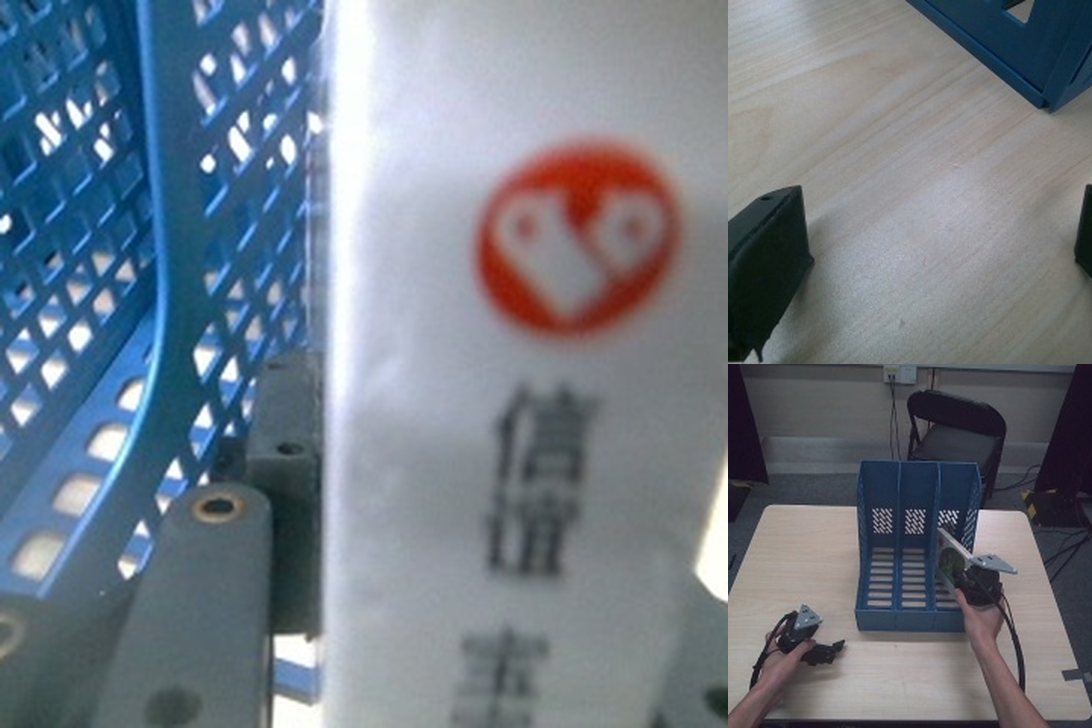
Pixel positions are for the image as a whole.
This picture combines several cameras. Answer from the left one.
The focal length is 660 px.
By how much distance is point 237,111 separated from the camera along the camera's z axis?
151 millimetres

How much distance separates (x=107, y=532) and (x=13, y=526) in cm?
12.3

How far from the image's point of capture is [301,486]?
8.2cm

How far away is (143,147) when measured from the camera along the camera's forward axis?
0.849ft

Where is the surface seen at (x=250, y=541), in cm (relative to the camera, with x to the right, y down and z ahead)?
(-1.2, 1.9, 6.9)

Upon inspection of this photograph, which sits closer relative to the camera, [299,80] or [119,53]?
[299,80]

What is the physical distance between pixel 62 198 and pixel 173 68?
11.9cm

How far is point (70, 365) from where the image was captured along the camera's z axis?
0.794ft

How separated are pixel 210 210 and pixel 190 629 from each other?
0.109 metres

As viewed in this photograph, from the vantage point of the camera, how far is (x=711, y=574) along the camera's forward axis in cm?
21.0

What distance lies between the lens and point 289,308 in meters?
0.222

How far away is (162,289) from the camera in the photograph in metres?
0.138

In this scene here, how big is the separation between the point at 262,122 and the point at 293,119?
0.022 m

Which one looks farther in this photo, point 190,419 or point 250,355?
point 250,355

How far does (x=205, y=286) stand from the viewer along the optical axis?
0.501 feet

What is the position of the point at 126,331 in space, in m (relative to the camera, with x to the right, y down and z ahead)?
(-0.102, -0.014, 0.274)

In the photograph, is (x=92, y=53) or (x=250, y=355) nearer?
(x=250, y=355)

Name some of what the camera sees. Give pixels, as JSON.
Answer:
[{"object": "single white envelope", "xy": [578, 365]}]
